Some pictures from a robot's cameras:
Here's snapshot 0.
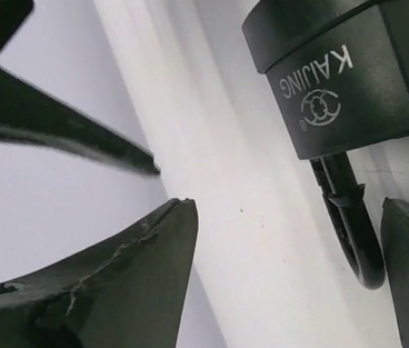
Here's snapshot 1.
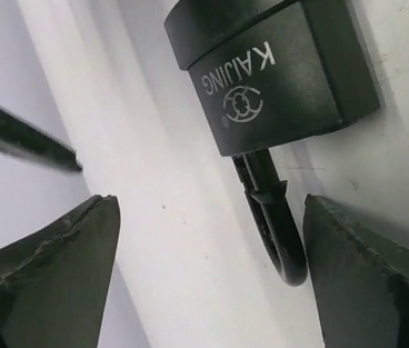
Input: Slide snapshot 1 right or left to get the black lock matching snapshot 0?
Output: right
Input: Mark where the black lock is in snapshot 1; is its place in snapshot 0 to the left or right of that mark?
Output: right
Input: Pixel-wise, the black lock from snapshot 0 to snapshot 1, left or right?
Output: left
